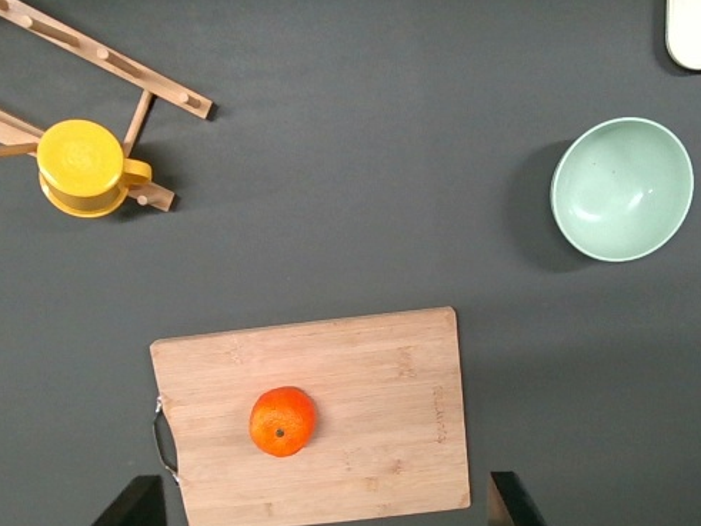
The range from the camera to the board @ (x=331, y=480) is 612 mm.
The picture puts pixel (x=29, y=386) at a depth of 614 mm.
The camera is separated from pixel (x=174, y=252) by 588 mm.
Pixel (x=300, y=523) lies at roughly 621 mm from the camera.
